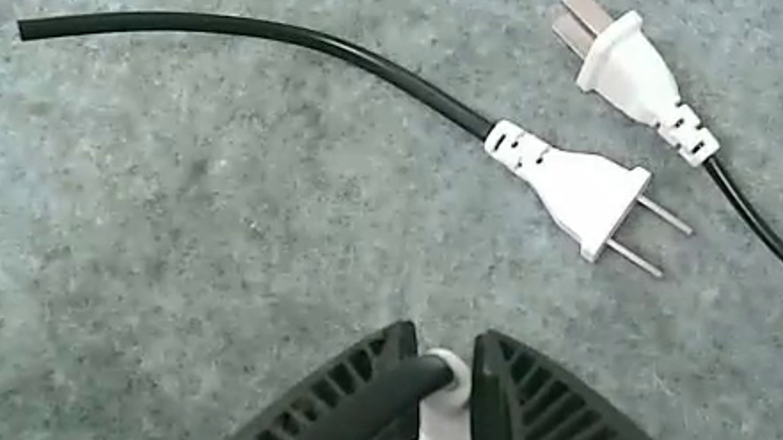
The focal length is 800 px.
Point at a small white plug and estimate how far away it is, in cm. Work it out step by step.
Pixel: (625, 68)
Edges: (602, 96), (662, 58)
Size in pixels = √((662 - 602)² + (96 - 58)²) = 71 px
True size ≈ 1.8 cm
Depth = focal length · true size / size in pixels = 800 · 1.8 / 71 = 20.3 cm
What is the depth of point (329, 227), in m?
0.202
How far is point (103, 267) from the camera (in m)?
0.201
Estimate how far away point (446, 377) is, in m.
0.113
